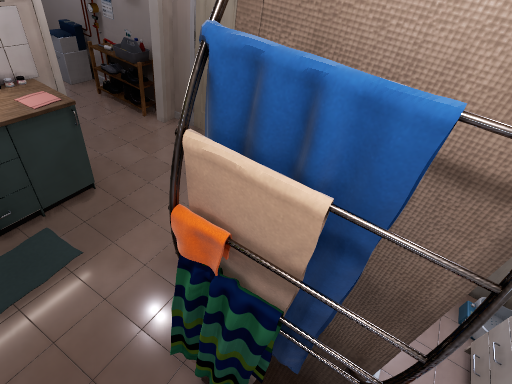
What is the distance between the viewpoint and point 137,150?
316.9 centimetres

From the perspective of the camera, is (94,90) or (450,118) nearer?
(450,118)

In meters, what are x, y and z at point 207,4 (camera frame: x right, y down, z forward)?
(-0.467, -1.806, 2.827)

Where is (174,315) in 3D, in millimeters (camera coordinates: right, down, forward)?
(-238, 360, 856)

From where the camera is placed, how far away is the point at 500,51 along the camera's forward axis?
0.34 metres

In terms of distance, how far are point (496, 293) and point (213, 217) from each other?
1.402ft

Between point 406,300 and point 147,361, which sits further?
point 147,361

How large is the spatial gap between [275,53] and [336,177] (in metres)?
0.20

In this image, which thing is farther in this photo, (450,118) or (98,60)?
(98,60)

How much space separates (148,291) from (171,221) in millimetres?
1644

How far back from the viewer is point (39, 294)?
6.119 ft

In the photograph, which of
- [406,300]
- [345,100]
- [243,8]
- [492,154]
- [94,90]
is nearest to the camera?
[345,100]

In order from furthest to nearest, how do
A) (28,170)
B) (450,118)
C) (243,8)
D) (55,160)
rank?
(55,160), (28,170), (243,8), (450,118)

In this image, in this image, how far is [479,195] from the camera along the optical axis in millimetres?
432

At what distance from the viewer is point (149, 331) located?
1798 mm

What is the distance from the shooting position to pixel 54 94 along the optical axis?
2.10 m

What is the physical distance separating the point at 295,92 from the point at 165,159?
291.0 cm

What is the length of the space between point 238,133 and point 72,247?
7.106 feet

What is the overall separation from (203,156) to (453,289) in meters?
0.50

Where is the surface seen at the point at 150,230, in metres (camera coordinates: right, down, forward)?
(-0.856, 0.312, 2.382)

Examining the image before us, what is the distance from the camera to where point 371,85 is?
0.35 meters

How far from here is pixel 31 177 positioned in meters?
2.08

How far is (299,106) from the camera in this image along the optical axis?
41.9 cm
